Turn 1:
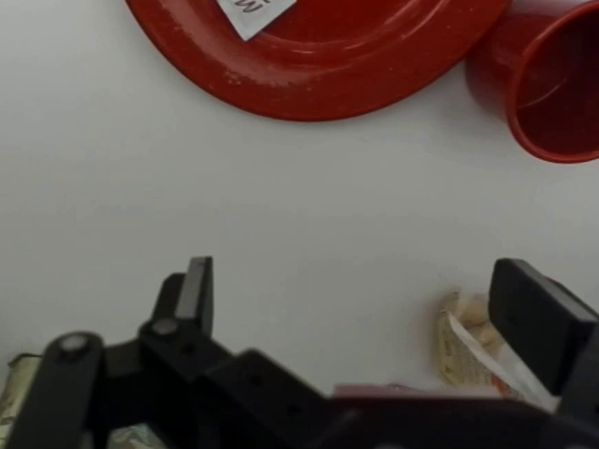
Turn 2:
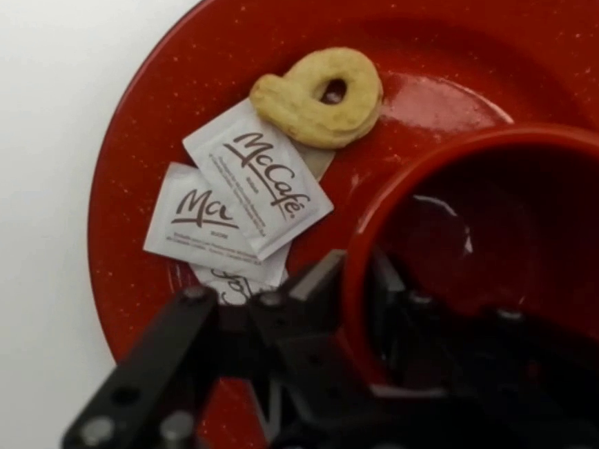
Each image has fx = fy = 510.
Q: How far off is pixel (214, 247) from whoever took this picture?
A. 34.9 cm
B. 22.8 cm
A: B
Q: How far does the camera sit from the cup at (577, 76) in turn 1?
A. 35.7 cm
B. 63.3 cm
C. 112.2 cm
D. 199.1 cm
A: A
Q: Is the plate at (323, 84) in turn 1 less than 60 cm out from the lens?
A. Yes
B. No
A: A
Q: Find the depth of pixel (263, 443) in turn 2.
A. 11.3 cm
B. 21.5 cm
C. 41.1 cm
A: B
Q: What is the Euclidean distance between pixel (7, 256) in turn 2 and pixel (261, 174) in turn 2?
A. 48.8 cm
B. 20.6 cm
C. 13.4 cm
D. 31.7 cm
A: C
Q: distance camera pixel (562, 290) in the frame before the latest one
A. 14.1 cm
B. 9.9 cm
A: A
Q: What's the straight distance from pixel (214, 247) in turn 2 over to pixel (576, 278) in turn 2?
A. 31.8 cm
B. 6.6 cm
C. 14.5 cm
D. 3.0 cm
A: C
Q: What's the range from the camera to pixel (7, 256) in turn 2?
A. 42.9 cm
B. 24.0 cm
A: B
